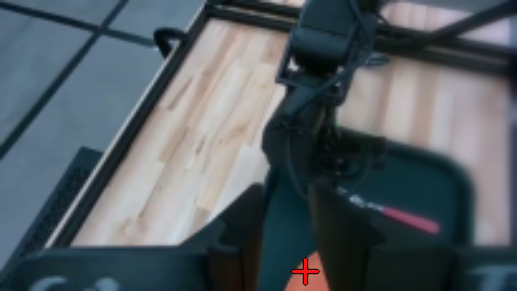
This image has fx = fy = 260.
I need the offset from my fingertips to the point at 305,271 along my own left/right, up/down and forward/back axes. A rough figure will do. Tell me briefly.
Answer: 2 inches right, 10 inches down and 9 inches forward, relative to the hand.
